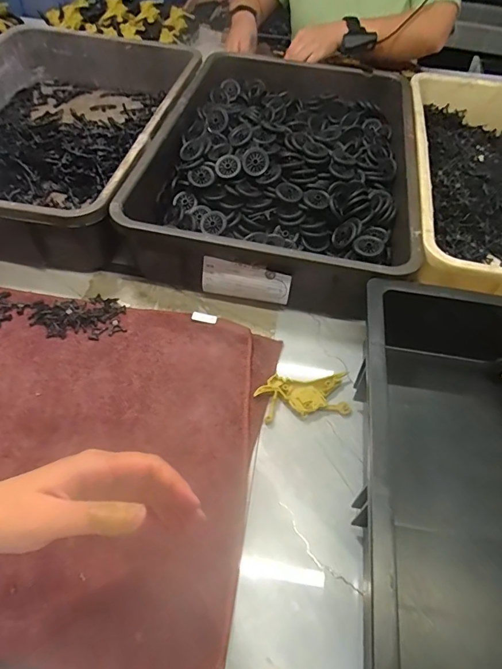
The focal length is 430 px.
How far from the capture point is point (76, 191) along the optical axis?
2.080ft

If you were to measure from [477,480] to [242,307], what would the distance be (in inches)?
12.67

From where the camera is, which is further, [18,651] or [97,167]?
[97,167]

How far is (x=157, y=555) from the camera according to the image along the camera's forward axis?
0.360 m

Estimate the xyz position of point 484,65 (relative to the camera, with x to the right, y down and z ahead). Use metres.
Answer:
(0.691, -0.799, 1.259)

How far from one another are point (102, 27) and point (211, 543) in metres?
0.987

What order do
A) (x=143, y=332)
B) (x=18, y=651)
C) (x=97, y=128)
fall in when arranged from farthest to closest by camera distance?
(x=97, y=128) > (x=143, y=332) > (x=18, y=651)

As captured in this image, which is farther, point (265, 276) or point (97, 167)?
point (97, 167)

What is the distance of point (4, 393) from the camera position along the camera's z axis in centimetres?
43.8

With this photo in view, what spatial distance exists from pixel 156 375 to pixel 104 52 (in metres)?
0.690

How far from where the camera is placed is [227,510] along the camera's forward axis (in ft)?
1.266

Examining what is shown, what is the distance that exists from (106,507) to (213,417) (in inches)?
7.85

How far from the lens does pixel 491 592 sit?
1.215 ft

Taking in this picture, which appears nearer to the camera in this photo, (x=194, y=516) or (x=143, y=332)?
(x=194, y=516)

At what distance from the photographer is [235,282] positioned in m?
0.508

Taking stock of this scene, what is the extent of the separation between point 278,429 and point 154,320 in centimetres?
19.6

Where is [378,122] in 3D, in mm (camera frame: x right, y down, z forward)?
(218, -363, 727)

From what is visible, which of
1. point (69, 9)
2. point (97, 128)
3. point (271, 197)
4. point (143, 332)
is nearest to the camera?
point (143, 332)

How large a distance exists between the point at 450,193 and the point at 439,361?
0.277 meters

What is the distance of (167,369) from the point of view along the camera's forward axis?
471 millimetres

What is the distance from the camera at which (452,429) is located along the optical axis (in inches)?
17.98

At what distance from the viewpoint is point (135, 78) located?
83.3 cm

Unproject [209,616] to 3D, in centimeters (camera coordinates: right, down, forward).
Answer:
(-3.2, 22.0, 33.2)
